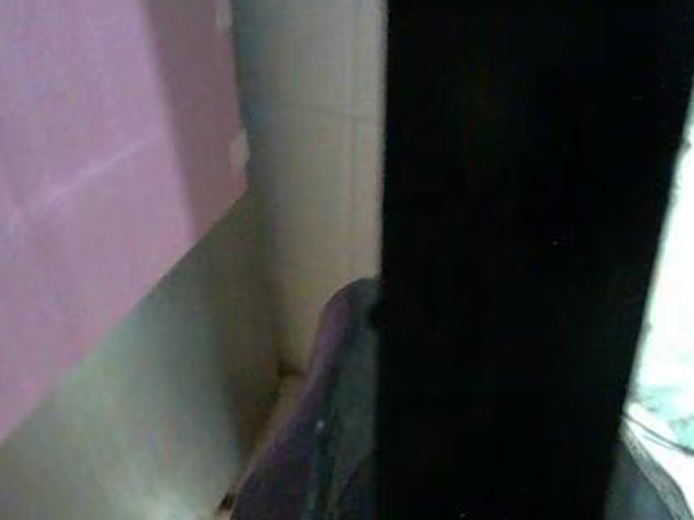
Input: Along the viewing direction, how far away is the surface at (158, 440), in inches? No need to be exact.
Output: 27 in
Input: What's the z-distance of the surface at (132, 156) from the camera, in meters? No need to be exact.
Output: 0.56 m
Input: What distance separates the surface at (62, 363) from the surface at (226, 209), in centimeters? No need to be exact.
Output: 25 cm
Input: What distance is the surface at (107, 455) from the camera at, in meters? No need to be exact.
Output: 0.61 m
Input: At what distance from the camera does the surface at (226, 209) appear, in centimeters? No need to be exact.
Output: 71 cm
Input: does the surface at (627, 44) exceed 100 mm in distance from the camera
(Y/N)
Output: N
